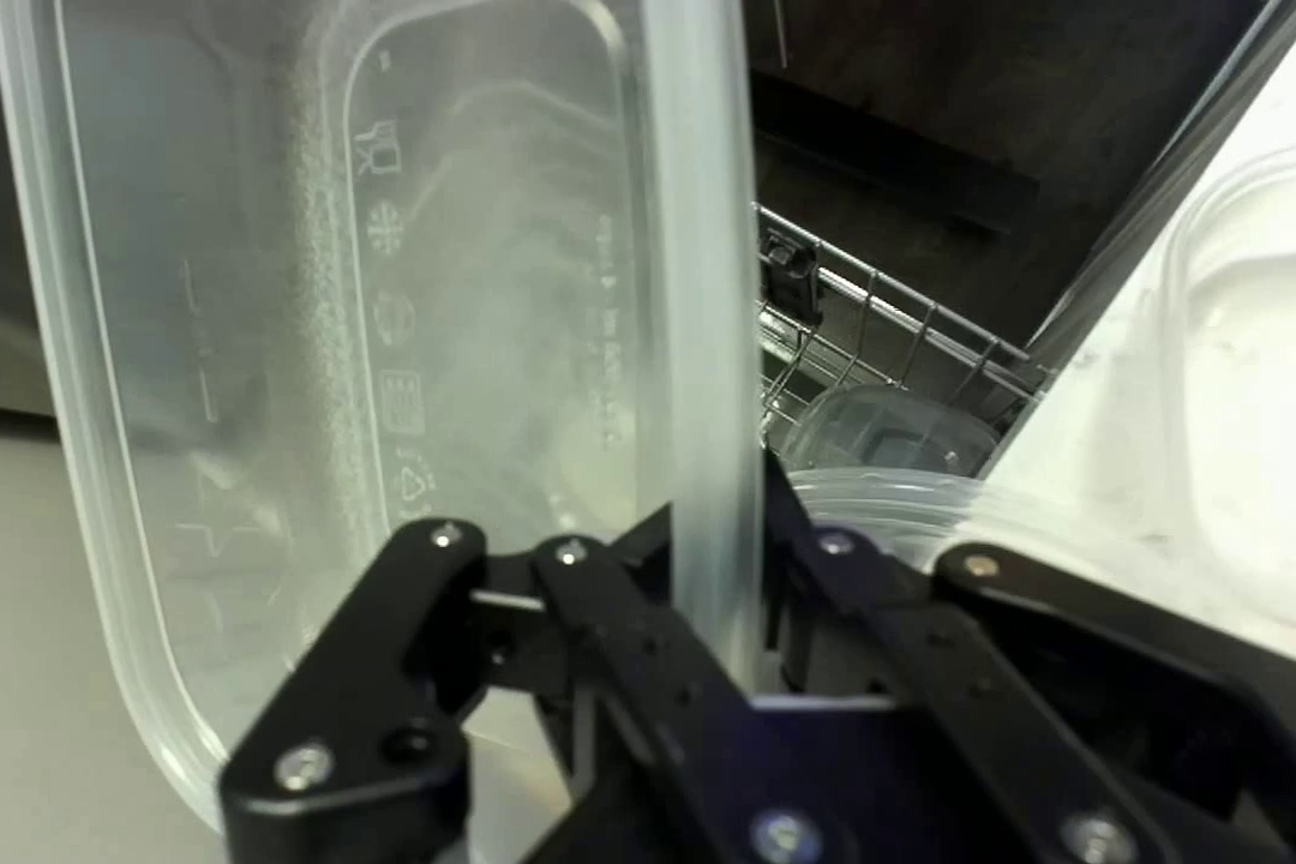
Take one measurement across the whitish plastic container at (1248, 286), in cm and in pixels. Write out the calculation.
True size: about 15.2 cm
Edges: (1247, 163), (1247, 597)
Size in pixels = 597 - 163 = 434 px
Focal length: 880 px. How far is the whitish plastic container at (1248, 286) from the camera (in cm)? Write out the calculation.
Depth = focal length * true size / size in pixels = 880 * 15.2 / 434 = 30.8 cm
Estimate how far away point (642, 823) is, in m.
0.081
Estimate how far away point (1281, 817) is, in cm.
8.9
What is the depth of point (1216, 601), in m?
0.302
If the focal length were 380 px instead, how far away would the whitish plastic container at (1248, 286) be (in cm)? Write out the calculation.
Depth = focal length * true size / size in pixels = 380 * 15.2 / 434 = 13.3 cm
